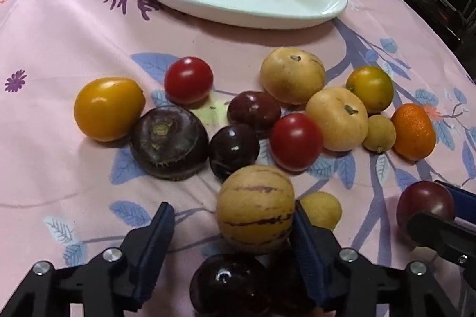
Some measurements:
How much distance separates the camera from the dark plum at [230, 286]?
9.0 cm
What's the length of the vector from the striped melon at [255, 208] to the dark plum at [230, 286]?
3.4 cm
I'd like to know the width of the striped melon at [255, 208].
3.3 cm
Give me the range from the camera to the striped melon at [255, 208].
9.5 cm
